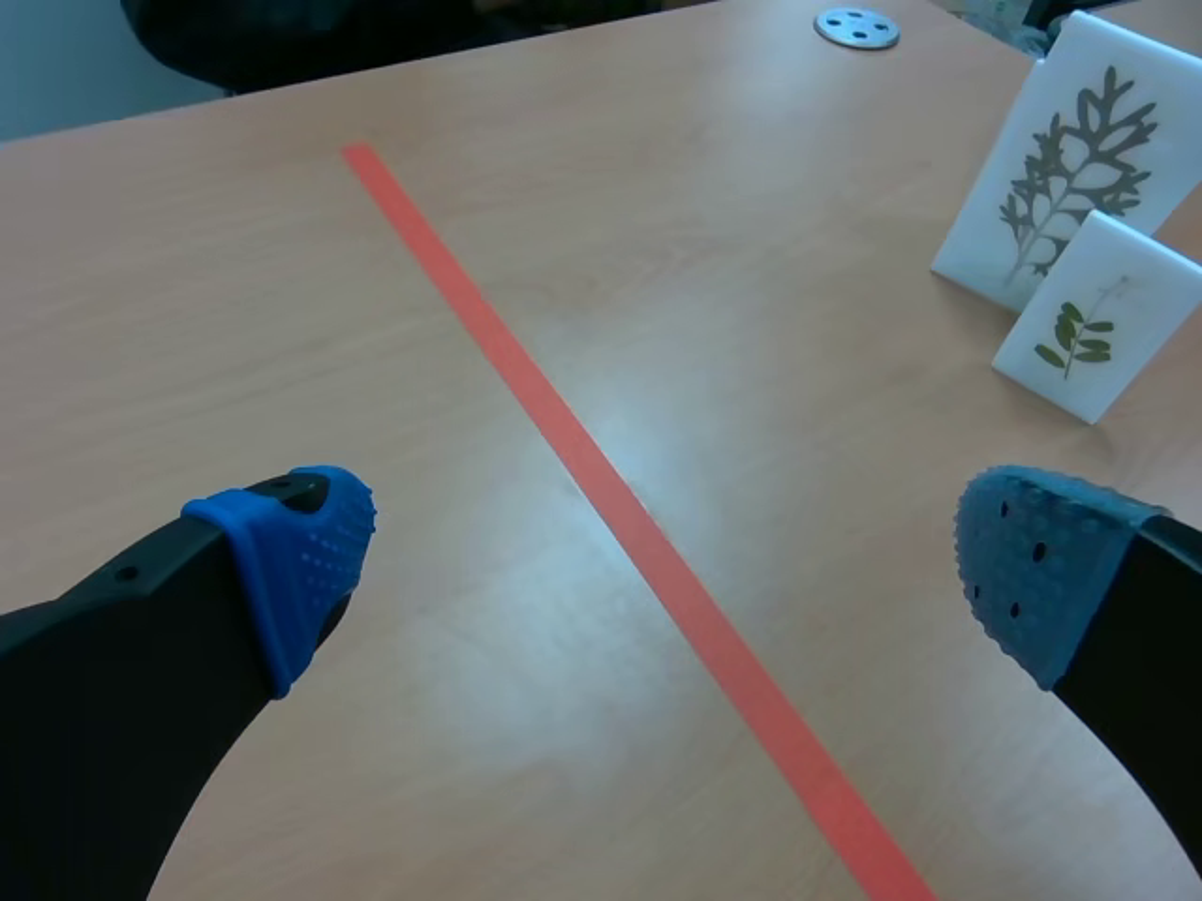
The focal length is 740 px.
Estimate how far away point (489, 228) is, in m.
0.43
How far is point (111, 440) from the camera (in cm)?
33.1
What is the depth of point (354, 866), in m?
0.24
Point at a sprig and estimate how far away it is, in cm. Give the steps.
Location: (1067, 336)
Edges: (1053, 328), (1106, 361)
Apparent span = √((1106 − 1053)² + (361 − 328)²) = 62 px
Physical span ≈ 3.0 cm
Depth = focal length × physical span ÷ apparent span = 740 × 3.0 ÷ 62 = 35.8 cm
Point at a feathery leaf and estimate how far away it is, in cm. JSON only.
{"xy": [1063, 162], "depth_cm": 37.0}
